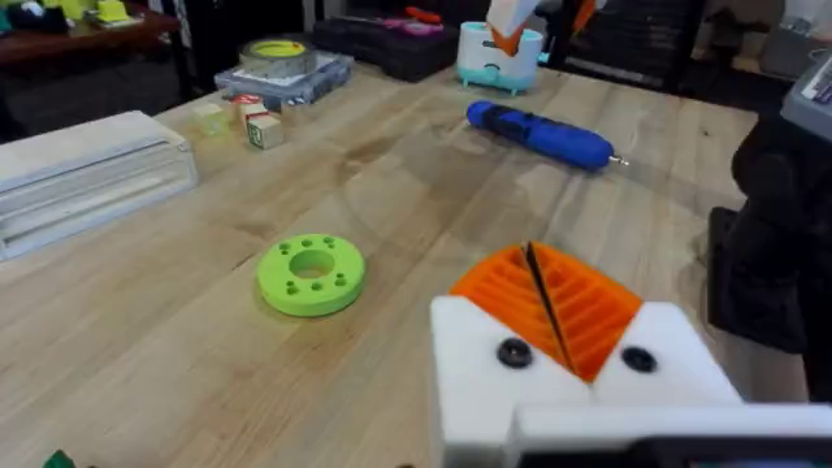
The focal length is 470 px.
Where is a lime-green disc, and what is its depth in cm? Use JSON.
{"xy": [310, 268], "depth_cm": 41.7}
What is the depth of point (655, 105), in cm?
79.6
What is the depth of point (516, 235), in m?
0.480
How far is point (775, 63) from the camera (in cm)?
163.0
